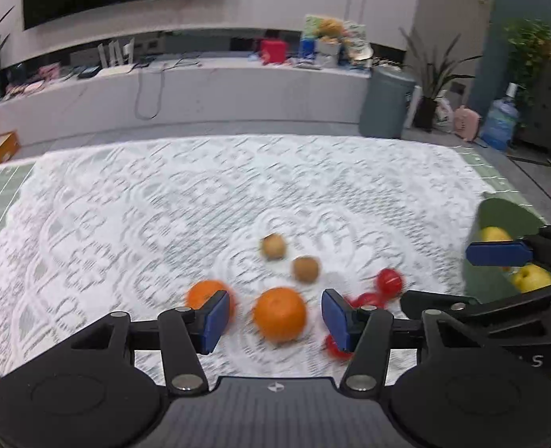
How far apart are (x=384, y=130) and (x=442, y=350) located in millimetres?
1603

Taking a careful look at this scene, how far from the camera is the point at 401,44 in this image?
157.0 centimetres

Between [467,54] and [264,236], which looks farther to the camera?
[467,54]

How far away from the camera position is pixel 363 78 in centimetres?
145.5

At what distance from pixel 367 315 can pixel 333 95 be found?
1.617 metres

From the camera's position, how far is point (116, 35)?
1213mm

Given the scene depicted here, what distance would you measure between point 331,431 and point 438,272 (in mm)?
334

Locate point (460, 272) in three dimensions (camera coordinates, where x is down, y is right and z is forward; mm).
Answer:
(61, 235, 320)

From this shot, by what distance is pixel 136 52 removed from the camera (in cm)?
130.3

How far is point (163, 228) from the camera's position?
330 millimetres

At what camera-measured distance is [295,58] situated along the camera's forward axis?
1.526m

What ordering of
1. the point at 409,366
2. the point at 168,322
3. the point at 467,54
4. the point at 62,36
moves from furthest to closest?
the point at 467,54
the point at 62,36
the point at 409,366
the point at 168,322

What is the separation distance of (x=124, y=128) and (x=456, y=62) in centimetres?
209.9

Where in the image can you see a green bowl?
[484, 278]

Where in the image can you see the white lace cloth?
(155, 207)

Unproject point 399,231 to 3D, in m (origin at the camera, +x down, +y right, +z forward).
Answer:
(0.010, 0.163, 0.368)

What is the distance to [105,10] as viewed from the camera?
1087mm

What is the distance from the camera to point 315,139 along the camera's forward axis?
21.06 inches

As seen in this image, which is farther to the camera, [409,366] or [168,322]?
[409,366]
